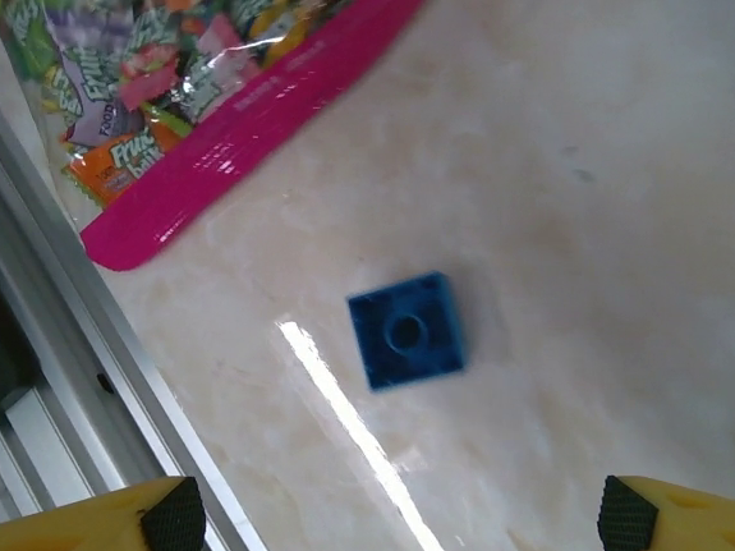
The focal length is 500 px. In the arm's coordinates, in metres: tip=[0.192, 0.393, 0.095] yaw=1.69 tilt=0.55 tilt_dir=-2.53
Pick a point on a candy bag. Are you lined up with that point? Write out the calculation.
Candy bag: pixel (247, 102)
Going straight down, the gripper lands at: (469, 421)
Error right in the image ≈ -0.069 m
Error up in the image ≈ 0.107 m
Image right, in the arm's axes = (cos(yaw), sin(yaw)) = (cos(1.69), sin(1.69)) = (-0.119, 0.993)
Image up, in the arm's axes = (-sin(yaw), cos(yaw)) = (-0.993, -0.119)
Move = error right × image right + error up × image up = -0.069 × (-0.119, 0.993) + 0.107 × (-0.993, -0.119) = (-0.098, -0.081) m
Target = tip + move = (0.192, 0.393) + (-0.098, -0.081) = (0.094, 0.312) m
Distance to move = √((-0.098)² + (-0.081)²) = 0.127 m
Lined up (within 0.02 m)? 0.127 ≥ 0.02, so no
